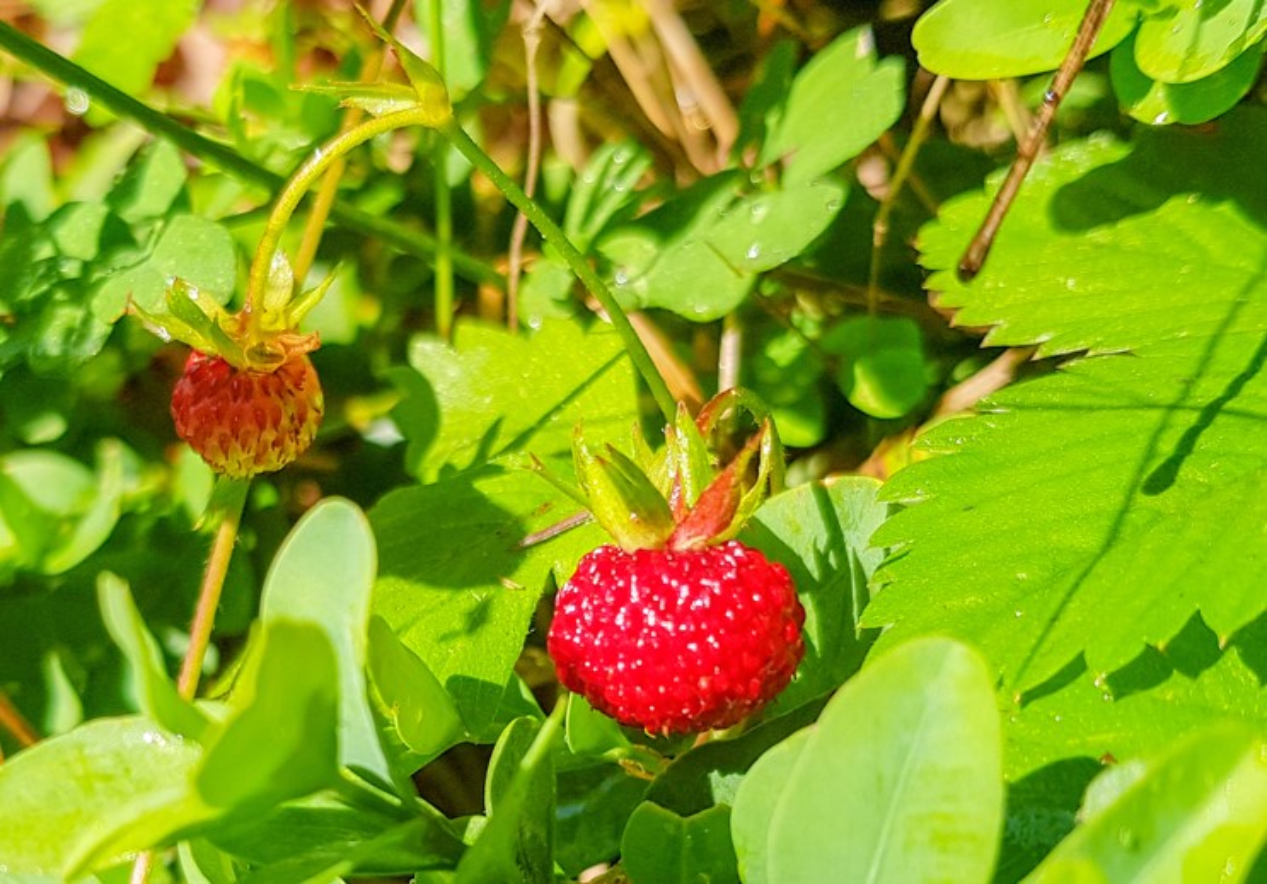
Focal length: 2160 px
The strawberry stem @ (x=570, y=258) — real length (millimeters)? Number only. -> 22
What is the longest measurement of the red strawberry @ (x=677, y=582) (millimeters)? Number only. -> 18
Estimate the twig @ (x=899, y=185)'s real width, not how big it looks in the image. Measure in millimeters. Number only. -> 1
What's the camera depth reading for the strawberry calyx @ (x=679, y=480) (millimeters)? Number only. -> 124
